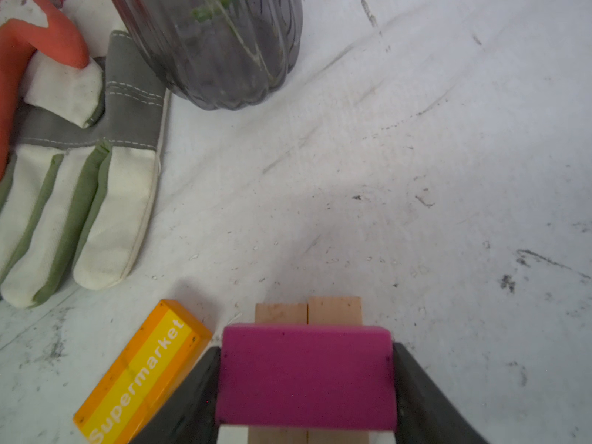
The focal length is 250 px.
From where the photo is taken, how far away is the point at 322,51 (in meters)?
0.176

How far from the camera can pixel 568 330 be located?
0.115m

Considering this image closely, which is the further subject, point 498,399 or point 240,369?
point 498,399

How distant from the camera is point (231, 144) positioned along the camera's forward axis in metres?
0.162

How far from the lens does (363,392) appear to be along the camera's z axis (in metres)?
0.086

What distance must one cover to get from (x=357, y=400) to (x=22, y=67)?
0.284 m

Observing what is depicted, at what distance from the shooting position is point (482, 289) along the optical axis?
0.124 metres

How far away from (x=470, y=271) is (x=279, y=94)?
152 millimetres

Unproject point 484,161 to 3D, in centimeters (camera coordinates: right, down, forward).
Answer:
(11.1, -3.4, 14.2)

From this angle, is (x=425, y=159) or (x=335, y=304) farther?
(x=425, y=159)

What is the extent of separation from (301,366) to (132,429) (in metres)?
0.085

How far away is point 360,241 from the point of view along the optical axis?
0.137m

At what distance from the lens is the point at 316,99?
0.165m

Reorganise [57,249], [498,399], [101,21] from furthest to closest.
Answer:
1. [101,21]
2. [57,249]
3. [498,399]

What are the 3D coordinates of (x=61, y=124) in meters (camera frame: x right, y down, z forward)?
(-0.155, -0.061, 0.168)

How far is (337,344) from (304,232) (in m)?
0.063

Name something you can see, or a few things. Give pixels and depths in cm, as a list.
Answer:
- magenta block (307, 376): 8.8 cm

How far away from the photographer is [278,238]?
14.2 cm
